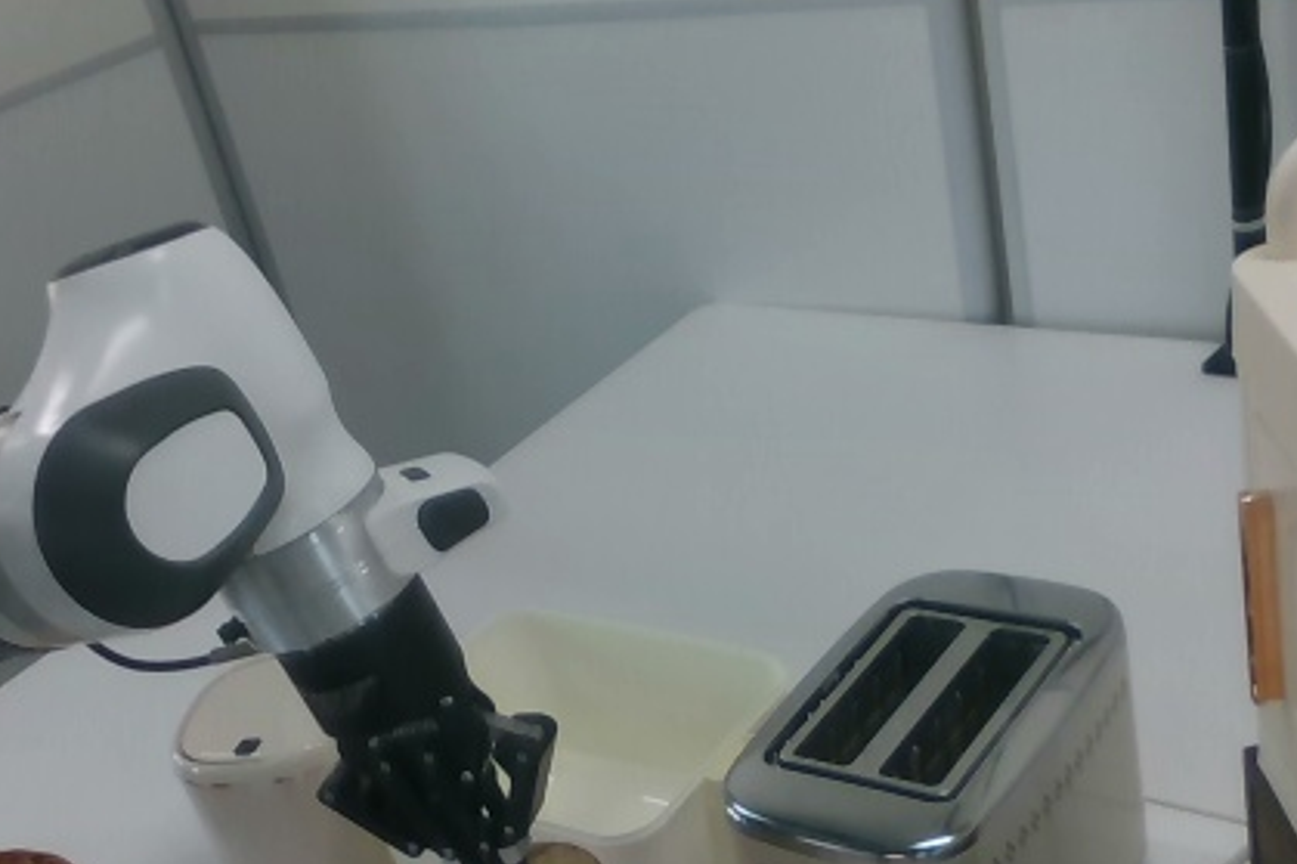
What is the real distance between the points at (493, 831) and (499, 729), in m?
0.06
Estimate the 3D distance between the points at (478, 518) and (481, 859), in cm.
17.9
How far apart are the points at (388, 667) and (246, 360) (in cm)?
14.9
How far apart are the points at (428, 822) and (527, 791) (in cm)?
5.6
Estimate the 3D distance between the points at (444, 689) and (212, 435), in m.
0.17
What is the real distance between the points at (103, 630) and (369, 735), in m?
0.15
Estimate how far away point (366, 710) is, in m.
0.83
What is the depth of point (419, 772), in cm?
88.0
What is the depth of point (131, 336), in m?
0.73
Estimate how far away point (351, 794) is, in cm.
90.1
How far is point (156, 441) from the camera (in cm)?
70.4
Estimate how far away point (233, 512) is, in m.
0.73
